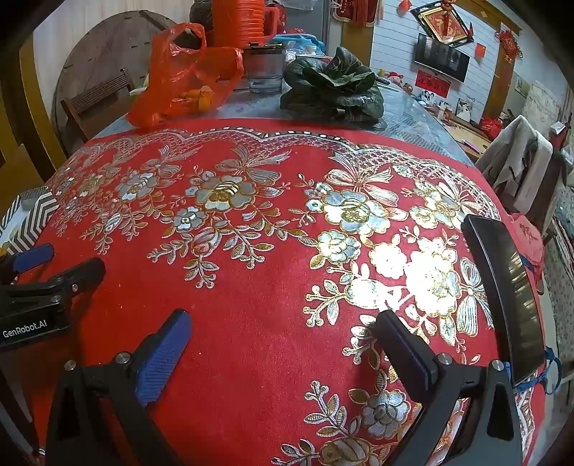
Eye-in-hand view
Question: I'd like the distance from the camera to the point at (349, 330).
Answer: It's 10.9 cm away.

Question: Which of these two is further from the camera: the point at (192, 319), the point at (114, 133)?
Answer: It's the point at (114, 133).

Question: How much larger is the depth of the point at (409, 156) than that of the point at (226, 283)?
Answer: Something like 9.7 cm.

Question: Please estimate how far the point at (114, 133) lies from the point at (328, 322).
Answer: Around 53.6 cm, point to point.

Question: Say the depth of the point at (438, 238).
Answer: Looks like 14.7 cm.

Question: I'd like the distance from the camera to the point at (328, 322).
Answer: Roughly 11.2 cm.

